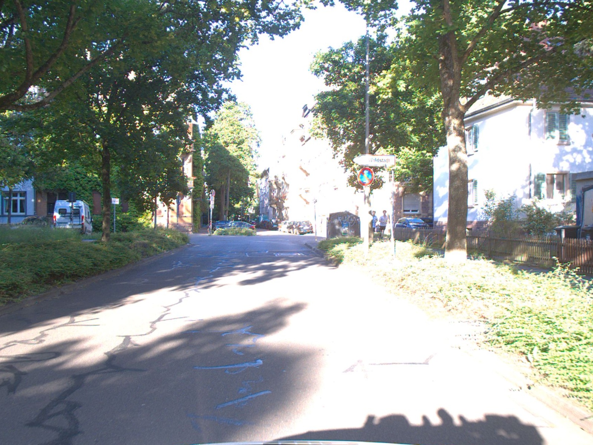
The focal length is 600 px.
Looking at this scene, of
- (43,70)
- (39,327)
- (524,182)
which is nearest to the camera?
(39,327)

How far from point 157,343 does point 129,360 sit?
899mm

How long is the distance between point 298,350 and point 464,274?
16.8 feet

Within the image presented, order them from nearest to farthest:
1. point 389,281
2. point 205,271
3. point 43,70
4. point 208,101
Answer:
point 43,70 → point 389,281 → point 205,271 → point 208,101

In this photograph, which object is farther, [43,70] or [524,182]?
[524,182]

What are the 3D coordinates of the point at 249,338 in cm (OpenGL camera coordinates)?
(-63, -147, -801)

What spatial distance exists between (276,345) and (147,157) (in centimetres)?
1576

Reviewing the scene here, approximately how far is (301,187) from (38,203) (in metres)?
33.1

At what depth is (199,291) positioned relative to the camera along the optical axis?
43.5ft

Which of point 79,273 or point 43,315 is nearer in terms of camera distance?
point 43,315

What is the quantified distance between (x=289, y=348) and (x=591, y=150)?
2708 centimetres

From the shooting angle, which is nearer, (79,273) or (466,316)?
(466,316)

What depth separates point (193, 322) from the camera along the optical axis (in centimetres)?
907

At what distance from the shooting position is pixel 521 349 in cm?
667

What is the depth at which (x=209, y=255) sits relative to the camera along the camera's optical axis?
85.9 feet

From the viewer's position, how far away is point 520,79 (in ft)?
42.8

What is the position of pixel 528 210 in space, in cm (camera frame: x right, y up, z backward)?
(1087, 55, -2841)

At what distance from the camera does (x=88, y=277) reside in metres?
15.6

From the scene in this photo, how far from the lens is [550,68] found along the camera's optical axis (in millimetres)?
12811

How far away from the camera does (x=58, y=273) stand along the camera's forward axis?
44.2 ft

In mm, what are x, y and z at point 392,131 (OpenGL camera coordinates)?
(3420, 3092, -21436)

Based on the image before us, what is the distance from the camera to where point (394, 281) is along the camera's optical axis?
1380 centimetres

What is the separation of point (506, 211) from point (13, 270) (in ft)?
63.5
